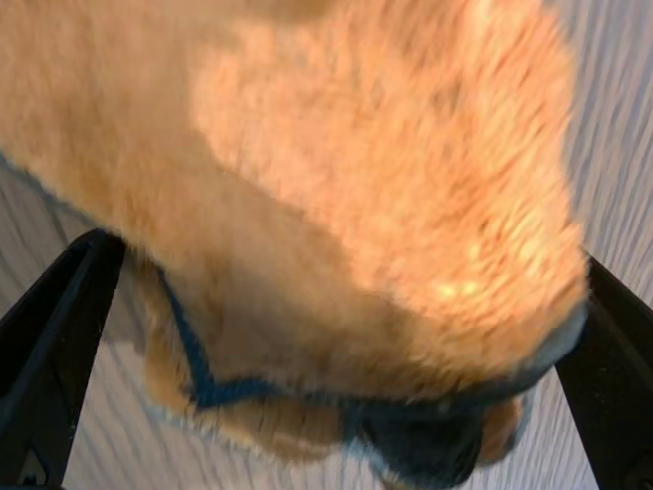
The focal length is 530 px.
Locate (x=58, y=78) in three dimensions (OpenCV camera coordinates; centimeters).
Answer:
(-4.7, -3.0, 8.8)

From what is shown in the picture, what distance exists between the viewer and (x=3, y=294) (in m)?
0.125

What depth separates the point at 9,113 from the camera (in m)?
0.090

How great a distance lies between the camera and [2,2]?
3.24 inches

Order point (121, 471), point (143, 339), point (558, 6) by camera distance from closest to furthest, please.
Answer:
1. point (558, 6)
2. point (143, 339)
3. point (121, 471)

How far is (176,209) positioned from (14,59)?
0.038m

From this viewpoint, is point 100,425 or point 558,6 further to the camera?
point 100,425

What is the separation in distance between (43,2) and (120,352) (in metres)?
0.095

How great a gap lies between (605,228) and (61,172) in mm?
149

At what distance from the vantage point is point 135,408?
160 millimetres

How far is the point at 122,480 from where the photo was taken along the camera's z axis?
0.181 meters

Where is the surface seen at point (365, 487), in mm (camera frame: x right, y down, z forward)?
(16, 104, 224)

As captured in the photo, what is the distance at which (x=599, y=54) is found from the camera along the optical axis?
0.130 m

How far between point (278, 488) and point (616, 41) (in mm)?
189

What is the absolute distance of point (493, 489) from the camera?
0.255m

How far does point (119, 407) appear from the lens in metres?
0.158

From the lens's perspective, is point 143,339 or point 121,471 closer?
point 143,339

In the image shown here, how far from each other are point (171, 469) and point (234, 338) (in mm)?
109

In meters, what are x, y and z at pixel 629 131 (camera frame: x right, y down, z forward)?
(0.079, -0.030, 0.145)

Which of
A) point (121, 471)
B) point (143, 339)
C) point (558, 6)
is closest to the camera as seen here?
point (558, 6)

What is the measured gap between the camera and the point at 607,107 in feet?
0.456
